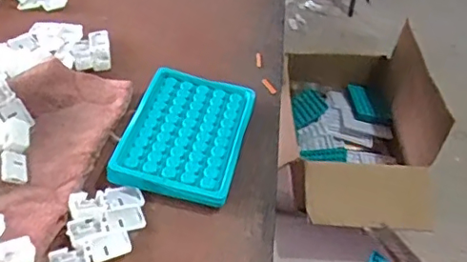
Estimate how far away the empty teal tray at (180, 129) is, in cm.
47.8
